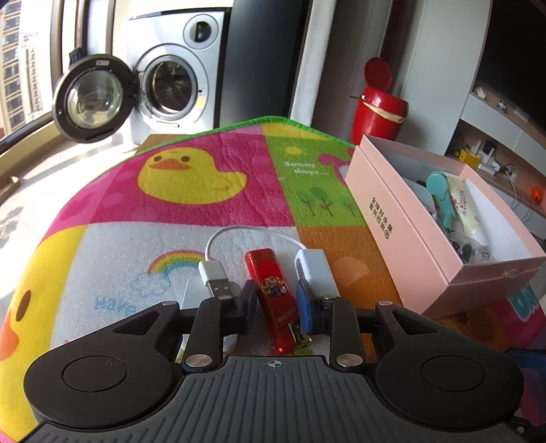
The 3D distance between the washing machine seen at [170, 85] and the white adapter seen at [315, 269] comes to 58 inches.
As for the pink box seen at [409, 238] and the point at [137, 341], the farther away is the pink box seen at [409, 238].
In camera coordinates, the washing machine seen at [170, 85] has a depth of 48 inches.
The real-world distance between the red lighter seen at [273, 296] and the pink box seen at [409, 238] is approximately 5 inches.
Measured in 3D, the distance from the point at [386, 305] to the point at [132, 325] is 4 inches.
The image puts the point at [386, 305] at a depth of 4 inches.
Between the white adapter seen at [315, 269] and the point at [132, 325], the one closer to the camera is the point at [132, 325].
